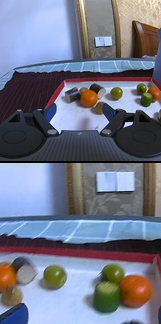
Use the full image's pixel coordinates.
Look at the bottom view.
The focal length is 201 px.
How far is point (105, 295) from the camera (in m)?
0.227
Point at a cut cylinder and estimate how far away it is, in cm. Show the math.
Pixel: (106, 296)
Edge pixels: (105, 313), (107, 281)
Size in pixels = √((107 − 105)² + (313 − 281)²) = 32 px
True size ≈ 3.9 cm
Distance from the camera = focal length × true size ÷ size in pixels = 201 × 3.9 ÷ 32 = 24.5 cm
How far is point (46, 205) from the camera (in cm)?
96.0
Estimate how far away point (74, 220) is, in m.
0.604
